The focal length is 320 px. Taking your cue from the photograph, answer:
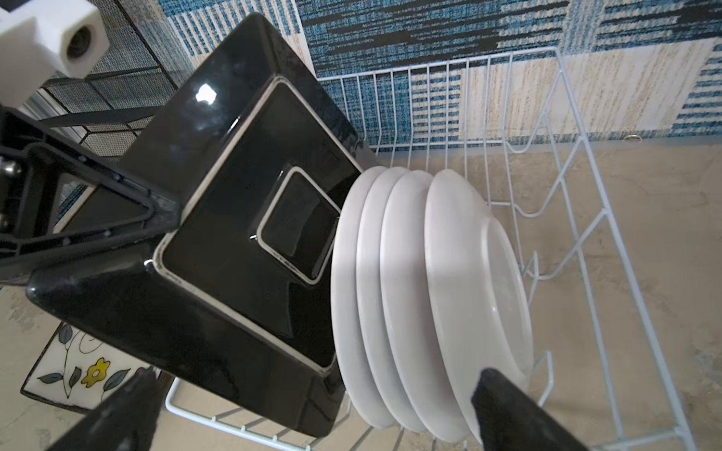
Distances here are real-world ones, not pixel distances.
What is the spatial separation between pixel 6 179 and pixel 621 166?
0.586m

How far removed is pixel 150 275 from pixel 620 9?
524 mm

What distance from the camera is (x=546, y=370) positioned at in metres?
0.337

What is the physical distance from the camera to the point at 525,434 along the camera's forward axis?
82mm

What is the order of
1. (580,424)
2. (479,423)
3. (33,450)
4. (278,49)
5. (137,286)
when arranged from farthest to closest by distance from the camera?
(33,450), (580,424), (278,49), (137,286), (479,423)

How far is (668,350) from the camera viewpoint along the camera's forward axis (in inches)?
13.15

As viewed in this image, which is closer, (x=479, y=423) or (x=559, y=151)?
(x=479, y=423)

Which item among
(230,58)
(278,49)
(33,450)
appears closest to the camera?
(230,58)

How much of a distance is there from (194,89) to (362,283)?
0.154 metres

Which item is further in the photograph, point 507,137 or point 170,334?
point 507,137

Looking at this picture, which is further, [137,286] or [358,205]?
[358,205]

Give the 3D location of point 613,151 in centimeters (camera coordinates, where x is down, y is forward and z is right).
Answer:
(-9.3, 47.4, 32.8)

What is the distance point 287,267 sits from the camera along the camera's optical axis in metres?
0.221

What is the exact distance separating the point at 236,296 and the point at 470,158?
0.424 m

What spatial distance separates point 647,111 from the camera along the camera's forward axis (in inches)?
18.63

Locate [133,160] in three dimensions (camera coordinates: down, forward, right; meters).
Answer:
(-0.034, 0.165, -0.128)

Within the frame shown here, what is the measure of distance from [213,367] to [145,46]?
49.1cm

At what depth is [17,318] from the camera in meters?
0.488

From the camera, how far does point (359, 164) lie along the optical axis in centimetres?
30.3

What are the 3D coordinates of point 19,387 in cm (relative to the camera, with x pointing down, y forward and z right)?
(21.8, 41.5, -49.1)

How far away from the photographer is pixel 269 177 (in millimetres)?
213

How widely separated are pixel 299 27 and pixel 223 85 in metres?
0.313

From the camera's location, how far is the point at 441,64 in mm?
462
